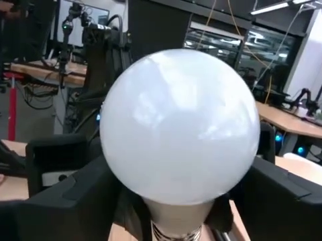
How far is the globe at pixel (180, 127) from the end effector fingertips, in mm? 52
